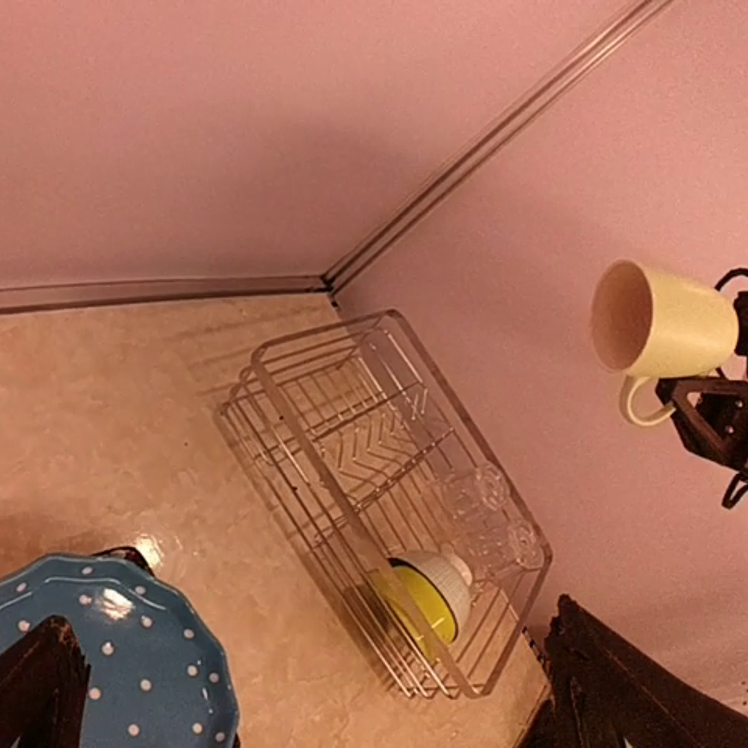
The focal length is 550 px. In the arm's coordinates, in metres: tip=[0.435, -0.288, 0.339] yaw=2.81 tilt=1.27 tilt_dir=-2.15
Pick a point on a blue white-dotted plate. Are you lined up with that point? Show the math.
Blue white-dotted plate: pixel (159, 681)
Spot straight below the gripper: (6, 710)
Offset right in the picture ~ 0.093 m
Offset up in the picture ~ 0.040 m
Picture right, in the arm's axes = (cos(yaw), sin(yaw)) = (cos(2.81), sin(2.81)) = (-0.946, 0.326)
Picture up, in the arm's axes = (-sin(yaw), cos(yaw)) = (-0.326, -0.946)
Move = offset right * picture right + offset up * picture up = 0.093 * (-0.946, 0.326) + 0.040 * (-0.326, -0.946) = (-0.101, -0.008) m
Target = tip + move = (0.435, -0.288) + (-0.101, -0.008) = (0.334, -0.296) m
Length of the move = sqrt((-0.101)**2 + (-0.008)**2) = 0.101 m
Lined up (within 0.02 m)? 0.101 >= 0.02, so no
